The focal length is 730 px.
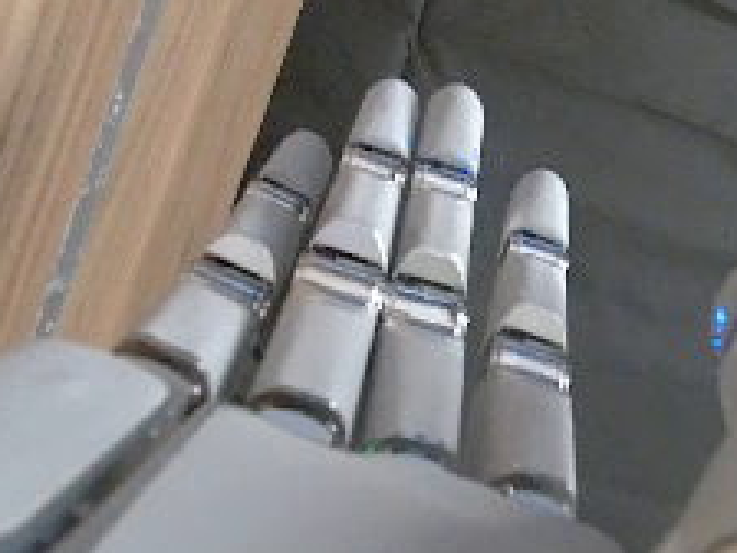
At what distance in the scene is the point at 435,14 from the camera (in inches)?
22.56

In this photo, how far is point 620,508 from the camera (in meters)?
0.597

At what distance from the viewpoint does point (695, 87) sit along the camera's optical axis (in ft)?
1.857

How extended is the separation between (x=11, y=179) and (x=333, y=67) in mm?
380

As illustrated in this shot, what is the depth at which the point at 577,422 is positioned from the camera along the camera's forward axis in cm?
59.2

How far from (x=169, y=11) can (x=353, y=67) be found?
29.2cm

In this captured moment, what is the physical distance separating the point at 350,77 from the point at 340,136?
0.043m

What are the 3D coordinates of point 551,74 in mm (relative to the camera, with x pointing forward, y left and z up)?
(572, -148, 149)

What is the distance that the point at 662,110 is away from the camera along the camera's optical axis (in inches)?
22.40

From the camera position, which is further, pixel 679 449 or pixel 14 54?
pixel 679 449

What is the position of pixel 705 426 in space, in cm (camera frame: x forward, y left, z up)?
(58.8, -28.9, -11.8)

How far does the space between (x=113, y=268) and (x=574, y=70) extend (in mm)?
388

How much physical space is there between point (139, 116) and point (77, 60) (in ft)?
0.218

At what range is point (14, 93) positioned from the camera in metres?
0.216

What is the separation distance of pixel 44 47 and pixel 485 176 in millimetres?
404

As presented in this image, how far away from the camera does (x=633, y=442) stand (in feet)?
1.941

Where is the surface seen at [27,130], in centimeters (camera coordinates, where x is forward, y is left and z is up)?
(22.8, 9.6, 3.9)

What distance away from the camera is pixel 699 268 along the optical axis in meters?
0.578

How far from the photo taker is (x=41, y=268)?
27.2 cm
